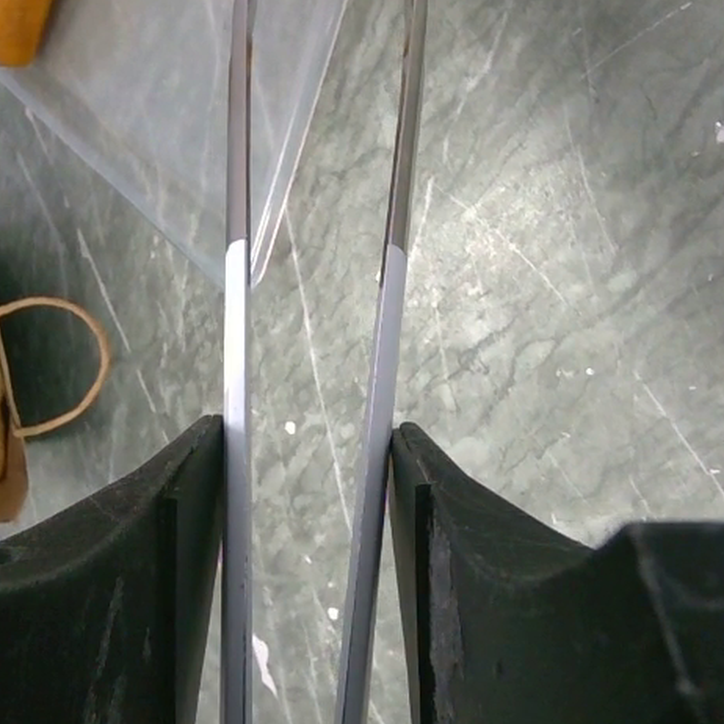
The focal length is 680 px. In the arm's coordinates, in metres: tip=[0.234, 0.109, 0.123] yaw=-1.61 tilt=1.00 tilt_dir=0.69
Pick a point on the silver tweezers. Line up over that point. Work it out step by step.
Silver tweezers: pixel (372, 466)
Spot straight below the gripper: (567, 362)
Error right in the picture ≈ 0.019 m, ignoring height (the point only appears left of the landing spot because of the viewpoint)
Error up in the picture ≈ -0.001 m
Picture right, in the arm's axes = (cos(yaw), sin(yaw)) = (cos(-1.61), sin(-1.61)) = (-0.039, -0.999)
Picture up, in the arm's axes = (-sin(yaw), cos(yaw)) = (0.999, -0.039)
Move = error right * picture right + error up * picture up = 0.019 * (-0.039, -0.999) + (-0.001) * (0.999, -0.039) = (-0.002, -0.019) m
New position = tip + move = (0.234, 0.109) + (-0.002, -0.019) = (0.232, 0.090) m
Distance to move = sqrt((-0.002)^2 + (-0.019)^2) = 0.019 m
Already lined up (within 0.02 m)? 0.019 < 0.02, so yes
